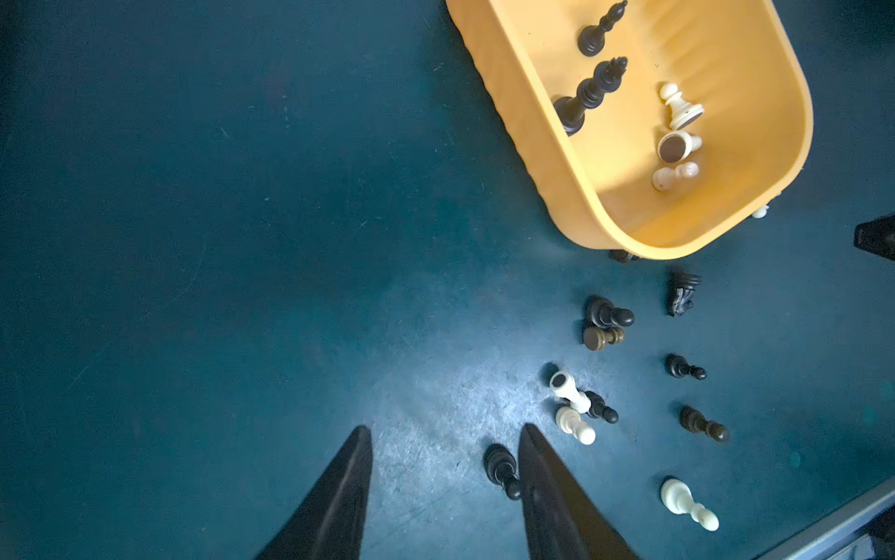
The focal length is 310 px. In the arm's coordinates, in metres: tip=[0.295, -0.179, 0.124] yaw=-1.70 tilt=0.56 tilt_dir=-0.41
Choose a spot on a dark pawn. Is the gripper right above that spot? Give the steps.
Dark pawn: at (499, 458)
Going straight down, the gripper lands at: (414, 365)
Gap right in the image ≈ 0.055 m
Gap up in the image ≈ -0.057 m
Image right, in the arm's axes = (cos(yaw), sin(yaw)) = (cos(-1.70), sin(-1.70)) = (-0.129, -0.992)
Image up, in the arm's axes = (-sin(yaw), cos(yaw)) = (0.992, -0.129)
Move = gap right × image right + gap up × image up = 0.055 × (-0.129, -0.992) + (-0.057) × (0.992, -0.129) = (-0.064, -0.047) m
Goal = tip + move = (0.295, -0.179) + (-0.064, -0.047) = (0.231, -0.226) m
Distance to move = √((-0.064)² + (-0.047)²) = 0.079 m
Lined up (within 0.02 m)? 0.079 ≥ 0.02, so no
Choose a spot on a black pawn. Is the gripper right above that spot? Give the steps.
Black pawn: at (678, 368)
Going straight down, the gripper lands at: (414, 365)
Gap right in the image ≈ 0.194 m
Gap up in the image ≈ -0.007 m
Image right, in the arm's axes = (cos(yaw), sin(yaw)) = (cos(-1.70), sin(-1.70)) = (-0.129, -0.992)
Image up, in the arm's axes = (-sin(yaw), cos(yaw)) = (0.992, -0.129)
Move = gap right × image right + gap up × image up = 0.194 × (-0.129, -0.992) + (-0.007) × (0.992, -0.129) = (-0.032, -0.192) m
Goal = tip + move = (0.295, -0.179) + (-0.032, -0.192) = (0.263, -0.371) m
Distance to move = √((-0.032)² + (-0.192)²) = 0.195 m
Lined up (within 0.02 m)? 0.195 ≥ 0.02, so no
